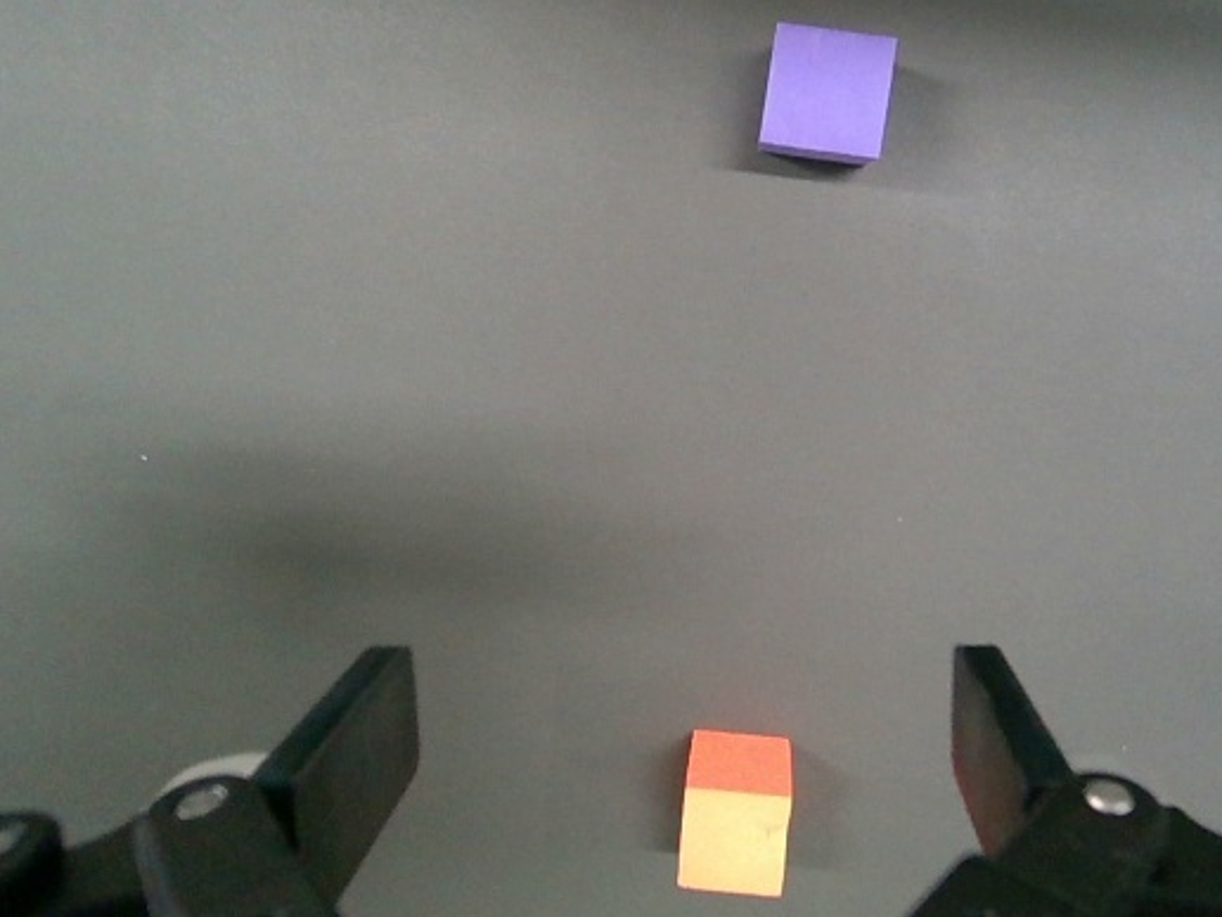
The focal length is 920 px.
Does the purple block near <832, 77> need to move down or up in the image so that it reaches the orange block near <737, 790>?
Down.
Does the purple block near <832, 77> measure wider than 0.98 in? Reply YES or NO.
YES.
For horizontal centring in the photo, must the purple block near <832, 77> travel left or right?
Left.
